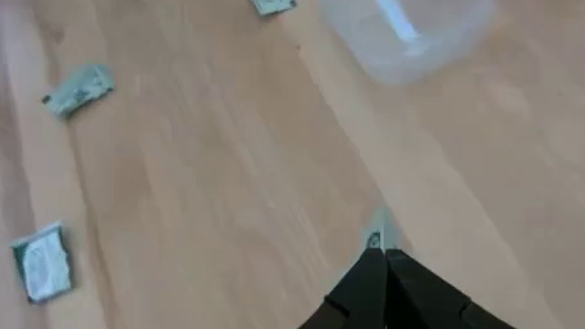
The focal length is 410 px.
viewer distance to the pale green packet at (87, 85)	33.6 centimeters
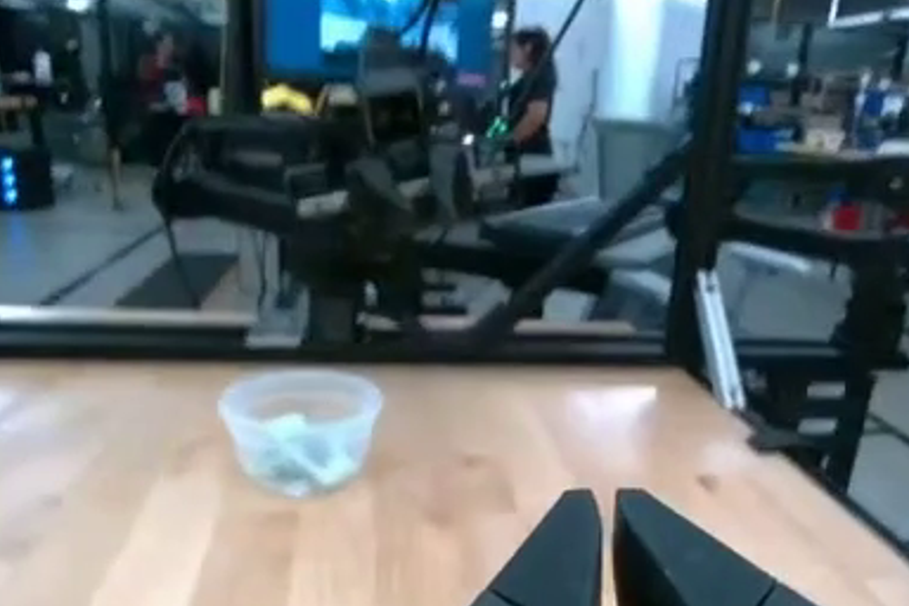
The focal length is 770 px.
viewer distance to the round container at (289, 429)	48.4 centimeters
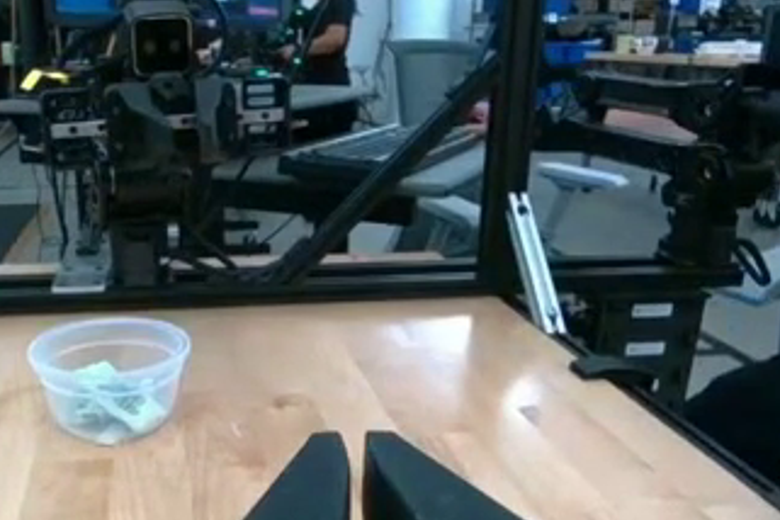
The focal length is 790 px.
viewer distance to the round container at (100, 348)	57.0 centimeters
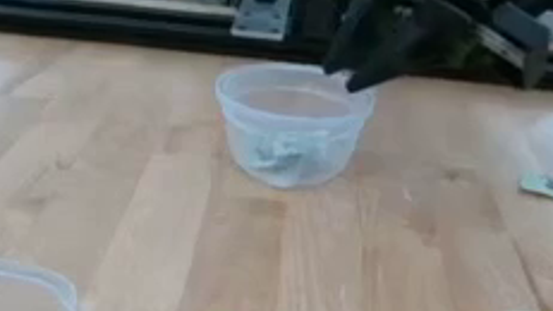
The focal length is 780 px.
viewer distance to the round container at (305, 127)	49.1 centimeters
